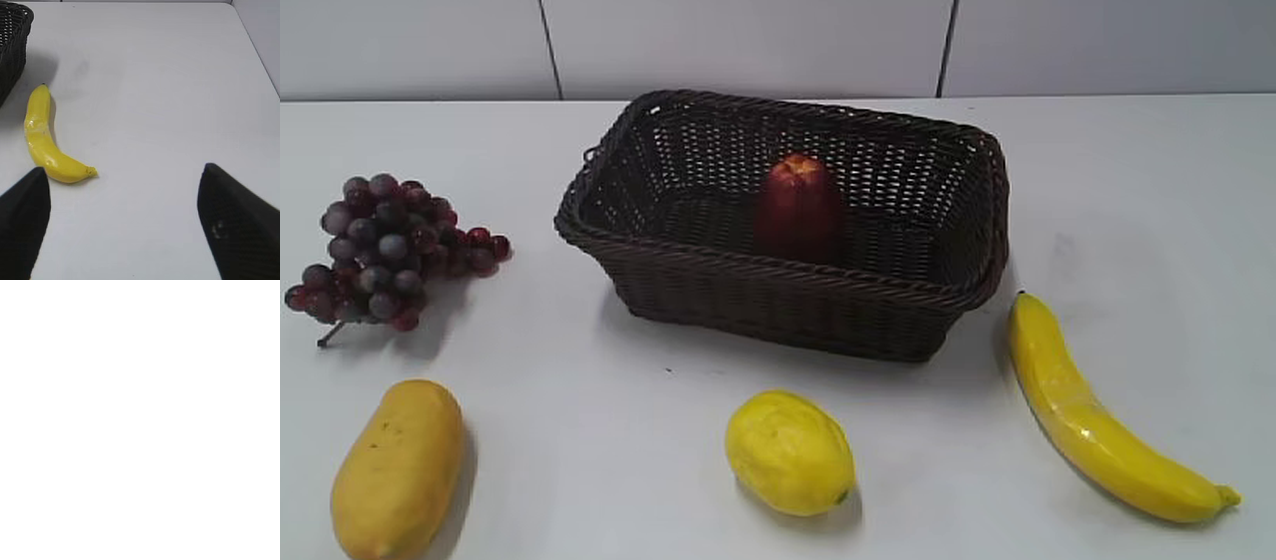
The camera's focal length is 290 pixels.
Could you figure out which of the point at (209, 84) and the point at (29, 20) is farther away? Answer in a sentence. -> Between the point at (29, 20) and the point at (209, 84), the one that lies farther from the camera is the point at (209, 84).
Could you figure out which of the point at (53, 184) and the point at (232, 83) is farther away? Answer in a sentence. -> Between the point at (232, 83) and the point at (53, 184), the one that lies farther from the camera is the point at (232, 83).
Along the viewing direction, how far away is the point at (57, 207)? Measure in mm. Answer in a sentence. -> The point at (57, 207) lies at roughly 339 mm from the camera.
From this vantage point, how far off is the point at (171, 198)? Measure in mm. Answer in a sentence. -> The point at (171, 198) sits 354 mm from the camera.
